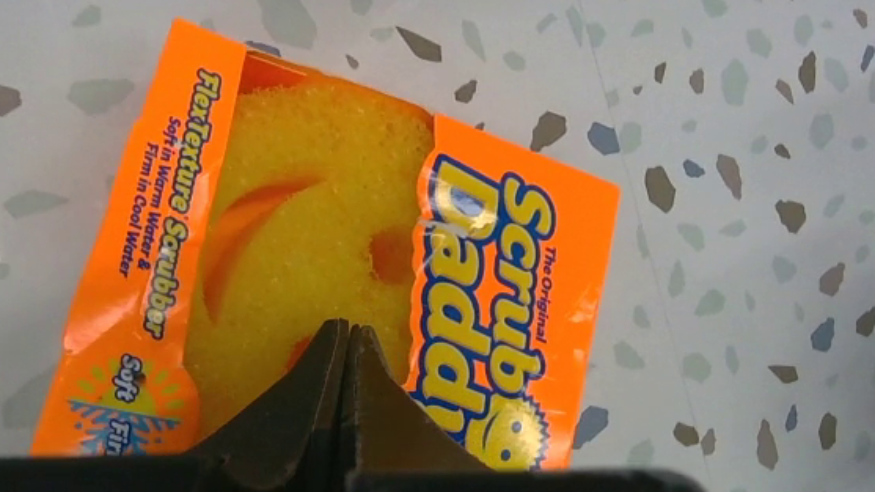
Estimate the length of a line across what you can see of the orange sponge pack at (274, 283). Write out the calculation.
Actual span ≈ 12.8 cm
Opposite edges: (99, 234), (582, 371)
Span in the image = sqrt((582 - 99)^2 + (371 - 234)^2) = 502 px
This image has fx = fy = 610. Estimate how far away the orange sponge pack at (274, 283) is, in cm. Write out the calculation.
Depth = focal length * actual span / span in the image = 610 * 12.8 / 502 = 15.6 cm
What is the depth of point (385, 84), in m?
0.201
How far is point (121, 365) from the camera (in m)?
0.125
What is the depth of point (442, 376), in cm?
15.5
